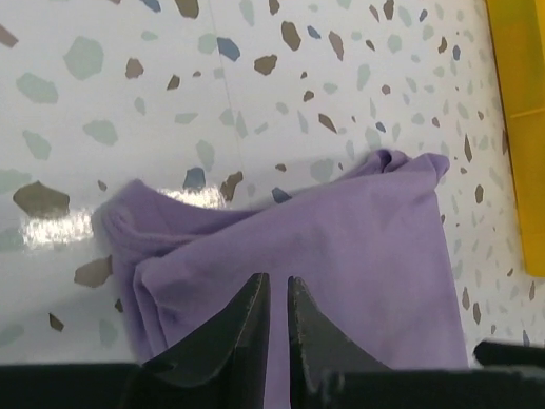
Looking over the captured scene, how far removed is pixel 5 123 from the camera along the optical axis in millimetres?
179

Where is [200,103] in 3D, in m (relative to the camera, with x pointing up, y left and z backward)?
(0.055, 0.039, -0.229)

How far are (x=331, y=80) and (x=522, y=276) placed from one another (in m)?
0.310

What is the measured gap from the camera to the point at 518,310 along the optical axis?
409 mm

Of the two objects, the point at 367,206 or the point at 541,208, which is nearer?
the point at 367,206

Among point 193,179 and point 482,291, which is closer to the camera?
point 193,179

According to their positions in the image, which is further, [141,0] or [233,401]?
[141,0]

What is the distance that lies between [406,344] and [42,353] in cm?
21.9

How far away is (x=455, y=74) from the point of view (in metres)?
0.374

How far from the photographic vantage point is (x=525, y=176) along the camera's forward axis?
1.328ft

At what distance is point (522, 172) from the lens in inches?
16.07

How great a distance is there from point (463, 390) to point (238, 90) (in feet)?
0.752

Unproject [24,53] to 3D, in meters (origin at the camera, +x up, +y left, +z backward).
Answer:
(0.065, 0.107, -0.186)

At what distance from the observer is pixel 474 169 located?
380 mm

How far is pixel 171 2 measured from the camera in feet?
0.736

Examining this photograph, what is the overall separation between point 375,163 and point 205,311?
16.4 cm

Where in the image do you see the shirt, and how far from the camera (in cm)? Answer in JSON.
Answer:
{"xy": [368, 244], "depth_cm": 26.5}

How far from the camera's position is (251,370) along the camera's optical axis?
101 millimetres
